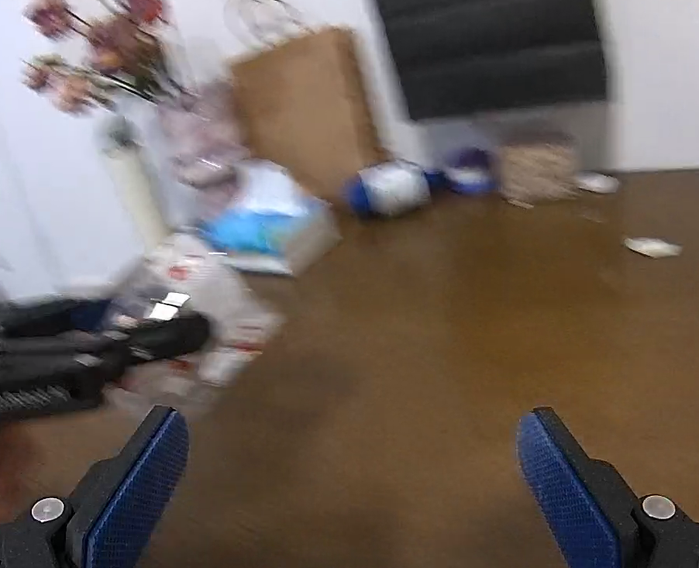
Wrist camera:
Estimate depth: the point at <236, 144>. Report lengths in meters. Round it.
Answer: Close to 0.72 meters.
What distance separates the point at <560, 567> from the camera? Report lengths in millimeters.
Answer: Looks like 189 millimeters.
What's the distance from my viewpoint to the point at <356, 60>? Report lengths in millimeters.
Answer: 627 millimeters from the camera.
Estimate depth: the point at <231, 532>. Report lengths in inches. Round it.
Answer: The depth is 10 inches.
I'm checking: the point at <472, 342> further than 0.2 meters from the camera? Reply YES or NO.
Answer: YES
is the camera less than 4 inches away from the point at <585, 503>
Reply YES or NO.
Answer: YES
